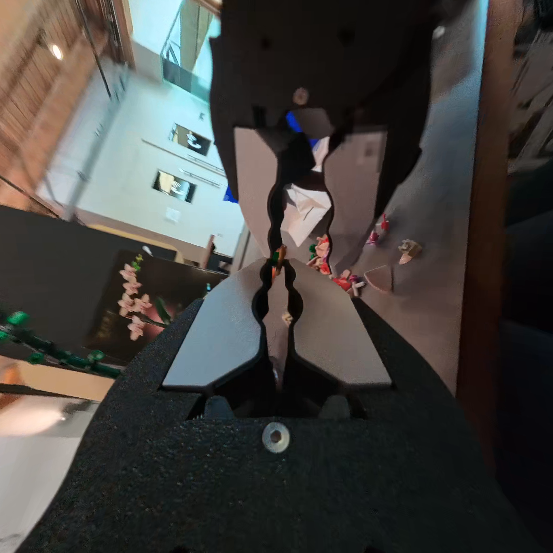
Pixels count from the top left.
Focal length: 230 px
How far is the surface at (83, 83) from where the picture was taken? roughly 145.7 inches
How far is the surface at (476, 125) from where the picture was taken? roughly 5.2 inches
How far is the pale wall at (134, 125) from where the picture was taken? roughly 178.1 inches
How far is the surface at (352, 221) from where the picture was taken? roughly 4.9 inches
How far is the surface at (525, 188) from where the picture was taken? roughly 11.4 inches
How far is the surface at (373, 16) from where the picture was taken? roughly 3.0 inches
